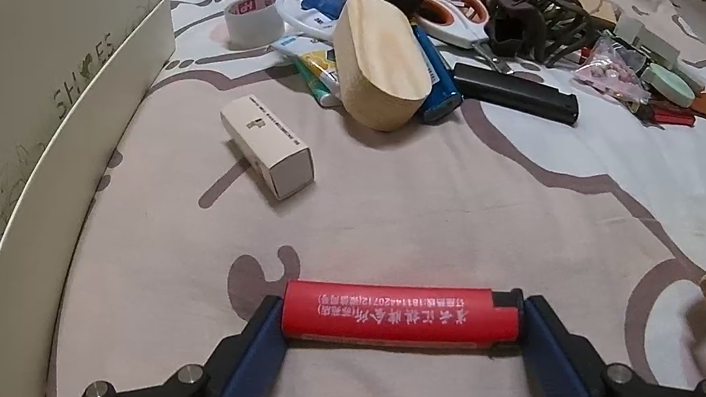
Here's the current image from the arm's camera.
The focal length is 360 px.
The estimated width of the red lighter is 0.8 inches.
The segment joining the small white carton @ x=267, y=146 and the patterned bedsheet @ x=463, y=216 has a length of 3.2 inches.
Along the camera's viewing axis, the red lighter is 4.1 inches out.
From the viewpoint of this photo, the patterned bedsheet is 5.5 inches away.
